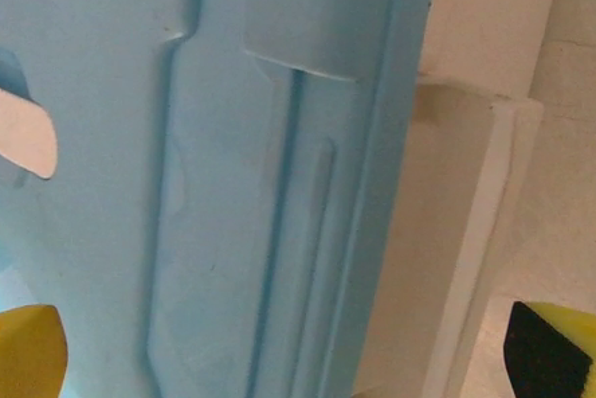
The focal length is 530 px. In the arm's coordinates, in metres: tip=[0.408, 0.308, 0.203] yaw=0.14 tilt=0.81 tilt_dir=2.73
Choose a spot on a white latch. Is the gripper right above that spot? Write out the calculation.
White latch: pixel (459, 252)
Spot straight below the gripper: (328, 309)
Gap right in the image ≈ 0.017 m
Gap up in the image ≈ 0.010 m
Image right, in the arm's axes = (cos(yaw), sin(yaw)) = (cos(0.14), sin(0.14)) = (0.990, 0.140)
Image up, in the arm's axes = (-sin(yaw), cos(yaw)) = (-0.140, 0.990)
Move = gap right × image right + gap up × image up = 0.017 × (0.990, 0.140) + 0.010 × (-0.140, 0.990) = (0.015, 0.012) m
Goal = tip + move = (0.408, 0.308) + (0.015, 0.012) = (0.423, 0.320) m
Length of the move = √(0.015² + 0.012²) = 0.019 m
Lined up (within 0.02 m)? 0.019 < 0.02, so yes
